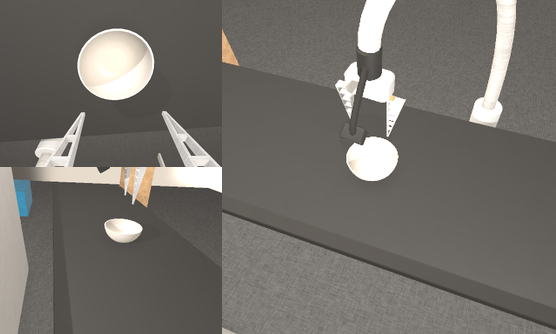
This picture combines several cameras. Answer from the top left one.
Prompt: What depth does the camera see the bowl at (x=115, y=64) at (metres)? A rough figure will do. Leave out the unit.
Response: 0.25

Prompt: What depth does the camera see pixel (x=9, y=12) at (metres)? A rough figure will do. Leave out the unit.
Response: 0.20

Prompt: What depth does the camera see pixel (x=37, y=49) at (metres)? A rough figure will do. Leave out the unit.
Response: 0.23

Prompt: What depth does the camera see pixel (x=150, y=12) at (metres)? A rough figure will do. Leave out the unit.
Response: 0.21

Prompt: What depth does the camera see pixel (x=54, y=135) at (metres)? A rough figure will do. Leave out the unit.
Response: 0.39

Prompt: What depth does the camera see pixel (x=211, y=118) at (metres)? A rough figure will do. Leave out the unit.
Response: 0.37

